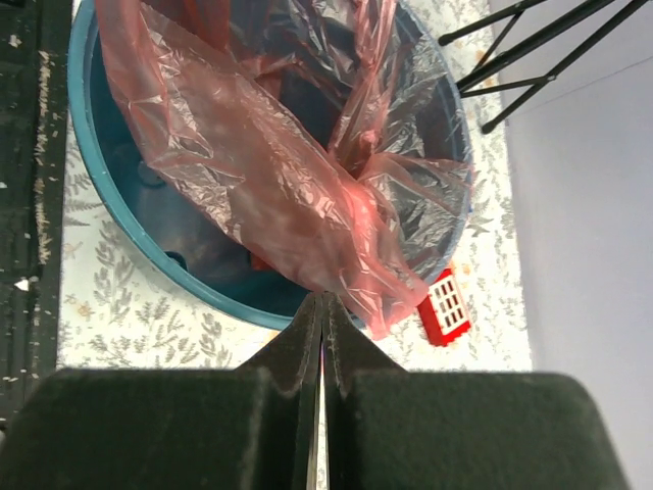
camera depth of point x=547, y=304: 27.6 in
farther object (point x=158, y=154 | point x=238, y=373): point x=158, y=154
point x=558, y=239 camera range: 27.0 in
